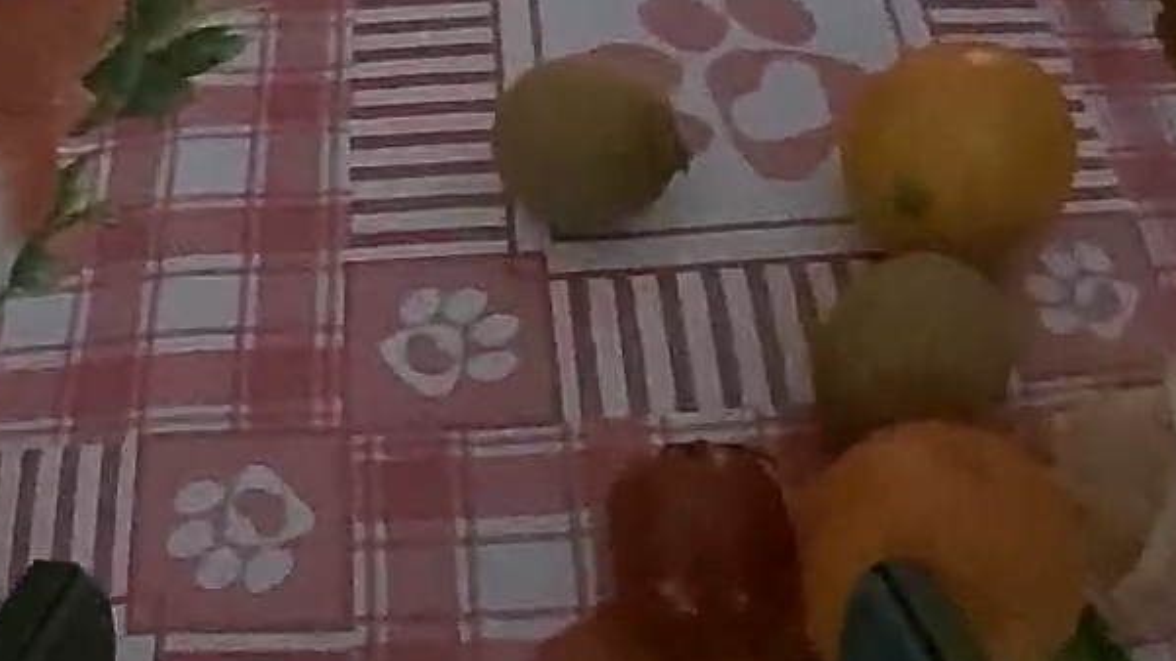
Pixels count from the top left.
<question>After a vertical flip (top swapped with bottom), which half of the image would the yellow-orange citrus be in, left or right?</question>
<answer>Right</answer>
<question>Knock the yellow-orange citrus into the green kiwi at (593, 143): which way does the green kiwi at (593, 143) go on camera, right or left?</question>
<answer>Left</answer>
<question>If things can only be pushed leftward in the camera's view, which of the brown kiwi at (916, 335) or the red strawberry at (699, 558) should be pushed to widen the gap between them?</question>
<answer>The red strawberry</answer>
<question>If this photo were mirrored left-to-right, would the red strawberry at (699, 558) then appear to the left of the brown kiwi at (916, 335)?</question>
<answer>No</answer>
